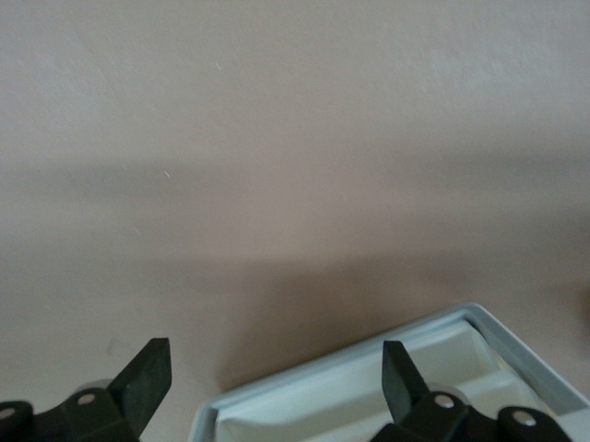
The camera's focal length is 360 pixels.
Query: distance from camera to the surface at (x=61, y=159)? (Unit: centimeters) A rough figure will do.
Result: Maybe 29 cm.
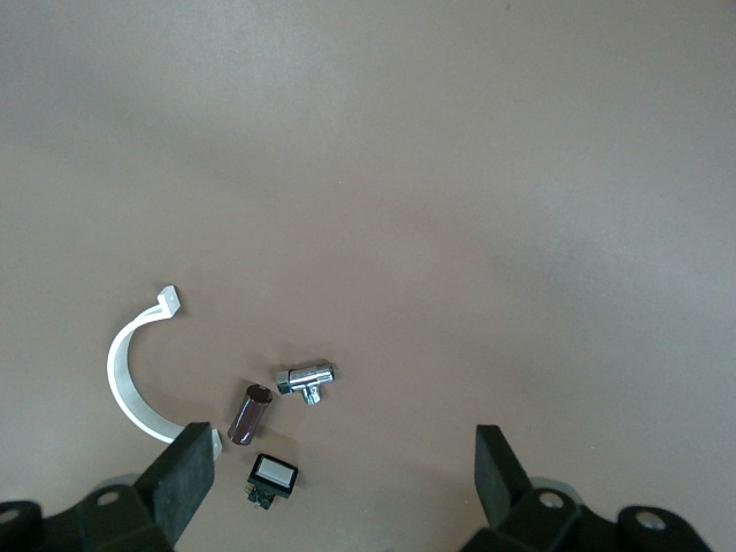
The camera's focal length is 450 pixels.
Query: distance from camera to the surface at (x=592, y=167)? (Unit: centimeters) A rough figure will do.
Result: Maybe 40 cm.
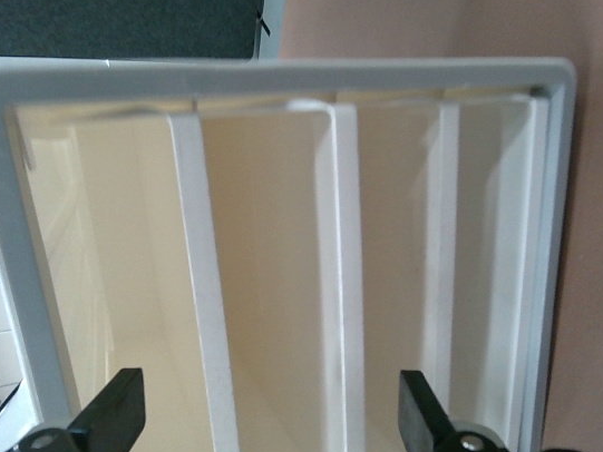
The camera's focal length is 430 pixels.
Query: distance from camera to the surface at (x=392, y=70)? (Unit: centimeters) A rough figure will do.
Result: Maybe 19 cm.
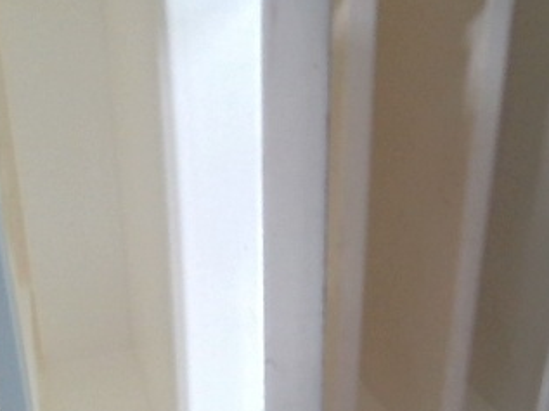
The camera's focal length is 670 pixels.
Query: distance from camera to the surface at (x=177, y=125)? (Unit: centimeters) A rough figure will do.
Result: Maybe 25 cm.
